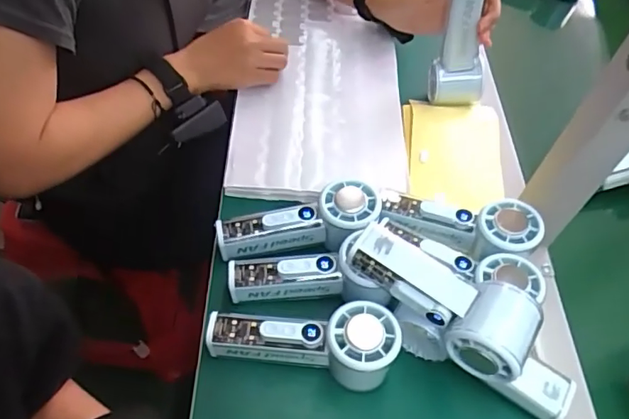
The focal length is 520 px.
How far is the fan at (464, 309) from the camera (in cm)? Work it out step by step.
Opposite edges: (351, 258), (531, 349)
Physical span ~ 15.9 cm
Span in the image = sqrt((531 - 351)**2 + (349 - 258)**2) = 202 px
Distance = focal length * physical span / span in the image = 520 * 15.9 / 202 = 40.9 cm
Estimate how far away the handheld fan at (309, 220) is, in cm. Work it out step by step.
Opposite edges: (220, 253), (380, 199)
Physical span ~ 15.8 cm
Span in the image = sqrt((380 - 220)**2 + (253 - 199)**2) = 169 px
Distance = focal length * physical span / span in the image = 520 * 15.8 / 169 = 48.6 cm
